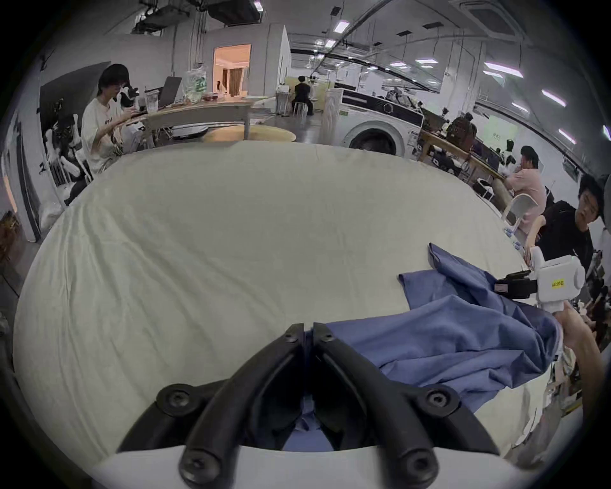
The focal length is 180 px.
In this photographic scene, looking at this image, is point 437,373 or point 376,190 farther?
point 376,190

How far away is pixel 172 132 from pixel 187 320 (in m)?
3.92

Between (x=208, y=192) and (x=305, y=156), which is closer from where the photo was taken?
(x=208, y=192)

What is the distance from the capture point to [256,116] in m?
4.03

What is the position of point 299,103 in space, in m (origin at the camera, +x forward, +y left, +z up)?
(4.336, 0.180, 4.207)

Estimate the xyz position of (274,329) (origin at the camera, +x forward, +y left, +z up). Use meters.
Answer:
(0.182, 0.034, -0.091)

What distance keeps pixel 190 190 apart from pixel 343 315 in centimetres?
39.6

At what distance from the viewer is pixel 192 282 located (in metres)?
0.20

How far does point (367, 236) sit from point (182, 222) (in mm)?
330

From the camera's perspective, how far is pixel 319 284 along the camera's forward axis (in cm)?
23.0

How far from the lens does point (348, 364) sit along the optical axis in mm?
67

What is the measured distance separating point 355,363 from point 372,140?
1.26 metres

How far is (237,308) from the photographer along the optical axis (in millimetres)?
191

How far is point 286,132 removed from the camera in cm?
142.4

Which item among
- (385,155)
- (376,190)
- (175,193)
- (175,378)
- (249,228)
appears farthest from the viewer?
(385,155)

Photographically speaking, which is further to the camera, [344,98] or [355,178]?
[344,98]

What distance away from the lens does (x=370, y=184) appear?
0.47 metres

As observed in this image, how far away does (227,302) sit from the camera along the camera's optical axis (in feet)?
0.64

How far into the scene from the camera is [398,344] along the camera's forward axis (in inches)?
6.20

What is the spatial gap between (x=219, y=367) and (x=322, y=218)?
10.89 inches

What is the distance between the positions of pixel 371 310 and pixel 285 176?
0.36 meters

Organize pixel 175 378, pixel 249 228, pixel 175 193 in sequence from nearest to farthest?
pixel 175 378, pixel 249 228, pixel 175 193

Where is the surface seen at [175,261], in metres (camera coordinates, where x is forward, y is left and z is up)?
(0.218, 0.188, -0.024)
